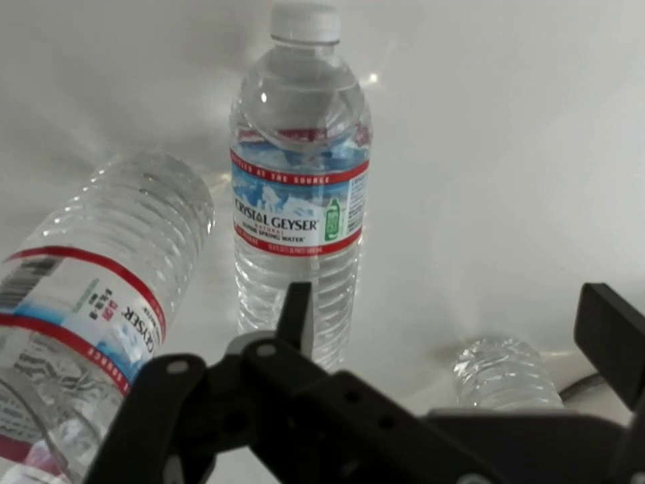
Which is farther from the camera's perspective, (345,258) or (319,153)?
(345,258)

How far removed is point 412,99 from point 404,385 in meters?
0.213

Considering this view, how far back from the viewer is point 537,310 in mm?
325

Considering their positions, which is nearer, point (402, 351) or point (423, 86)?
point (423, 86)

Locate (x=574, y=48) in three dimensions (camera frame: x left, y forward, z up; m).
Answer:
(-0.124, 0.236, 0.096)

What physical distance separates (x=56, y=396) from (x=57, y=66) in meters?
0.169

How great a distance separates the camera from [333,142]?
0.202m

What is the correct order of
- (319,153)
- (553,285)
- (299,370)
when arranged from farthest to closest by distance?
(553,285) > (319,153) > (299,370)

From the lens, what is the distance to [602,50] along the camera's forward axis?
236 millimetres

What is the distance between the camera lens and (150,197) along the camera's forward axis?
23.2 centimetres

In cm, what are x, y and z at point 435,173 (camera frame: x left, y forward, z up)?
(-6.3, 27.2, 3.8)

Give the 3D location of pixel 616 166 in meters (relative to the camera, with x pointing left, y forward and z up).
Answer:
(-0.166, 0.268, 0.043)

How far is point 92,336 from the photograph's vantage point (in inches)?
6.28

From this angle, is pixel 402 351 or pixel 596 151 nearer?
pixel 596 151

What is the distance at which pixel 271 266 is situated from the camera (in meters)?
0.232

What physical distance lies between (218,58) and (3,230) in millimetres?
164

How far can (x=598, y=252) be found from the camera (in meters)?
0.298

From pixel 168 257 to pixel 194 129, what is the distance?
0.268 ft

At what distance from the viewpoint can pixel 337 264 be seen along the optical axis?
0.235 m

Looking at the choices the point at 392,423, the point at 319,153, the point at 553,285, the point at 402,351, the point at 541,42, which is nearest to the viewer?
the point at 392,423

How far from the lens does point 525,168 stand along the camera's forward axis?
270 millimetres

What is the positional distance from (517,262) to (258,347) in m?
0.234

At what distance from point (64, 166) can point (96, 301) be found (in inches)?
5.28
